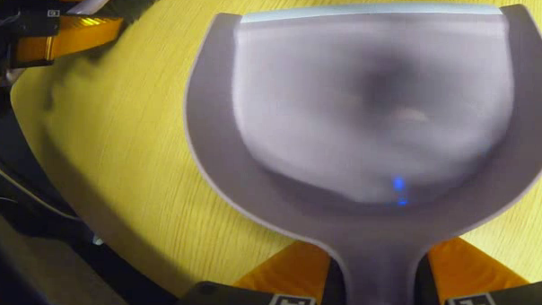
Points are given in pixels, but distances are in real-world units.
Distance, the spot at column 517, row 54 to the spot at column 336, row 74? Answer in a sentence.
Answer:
The distance of the spot at column 517, row 54 from the spot at column 336, row 74 is about 11.0cm.
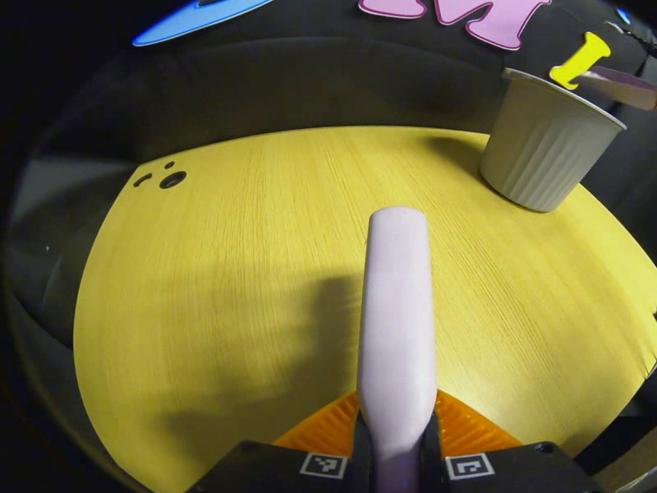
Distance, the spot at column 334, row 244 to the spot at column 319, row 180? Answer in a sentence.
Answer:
The distance of the spot at column 334, row 244 from the spot at column 319, row 180 is about 13.2cm.
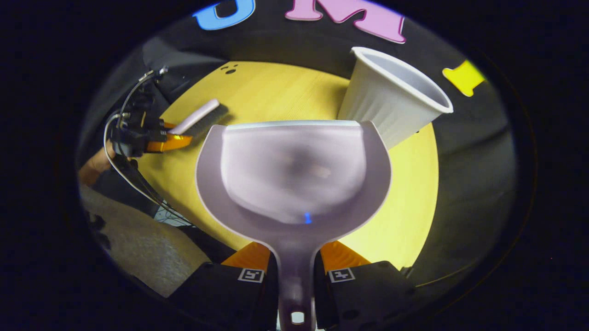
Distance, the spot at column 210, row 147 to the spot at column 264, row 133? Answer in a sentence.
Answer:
The distance of the spot at column 210, row 147 from the spot at column 264, row 133 is about 6.9cm.
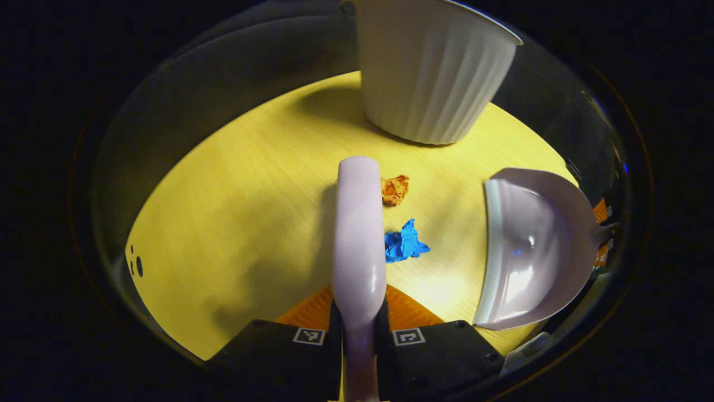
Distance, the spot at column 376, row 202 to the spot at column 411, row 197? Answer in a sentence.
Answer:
The distance of the spot at column 376, row 202 from the spot at column 411, row 197 is about 10.1cm.
